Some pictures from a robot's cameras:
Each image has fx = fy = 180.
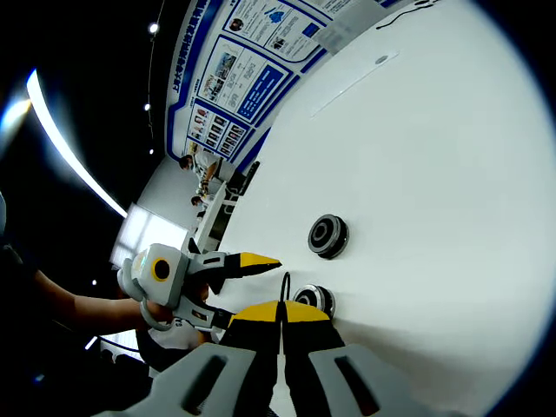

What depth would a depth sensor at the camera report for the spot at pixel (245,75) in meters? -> 1.85 m.
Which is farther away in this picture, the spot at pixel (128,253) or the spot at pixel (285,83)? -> The spot at pixel (128,253).
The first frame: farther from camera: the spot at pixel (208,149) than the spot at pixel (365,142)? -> Yep.
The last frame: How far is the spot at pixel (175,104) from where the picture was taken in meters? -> 2.45 m.
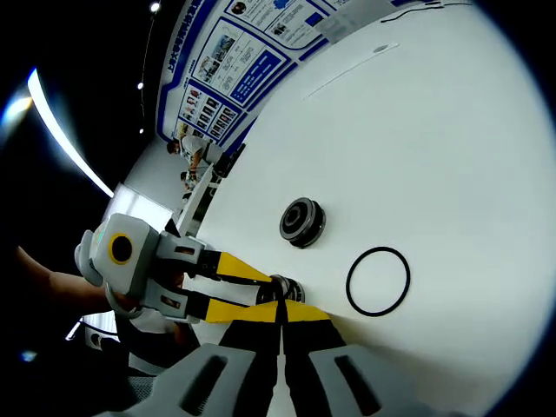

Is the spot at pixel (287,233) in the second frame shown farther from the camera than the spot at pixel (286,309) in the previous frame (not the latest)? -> Yep.
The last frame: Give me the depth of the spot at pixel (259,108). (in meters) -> 2.46 m.
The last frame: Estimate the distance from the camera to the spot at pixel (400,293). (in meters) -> 0.08 m.
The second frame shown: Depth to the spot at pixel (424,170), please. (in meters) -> 0.10 m.
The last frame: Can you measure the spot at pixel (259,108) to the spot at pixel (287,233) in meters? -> 2.84 m.
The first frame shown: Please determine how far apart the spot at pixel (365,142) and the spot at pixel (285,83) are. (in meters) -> 2.30 m.
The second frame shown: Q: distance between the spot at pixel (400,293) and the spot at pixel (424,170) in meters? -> 0.08 m.
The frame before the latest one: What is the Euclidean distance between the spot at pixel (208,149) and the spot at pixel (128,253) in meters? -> 3.16 m.
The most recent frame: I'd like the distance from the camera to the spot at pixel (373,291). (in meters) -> 0.09 m.
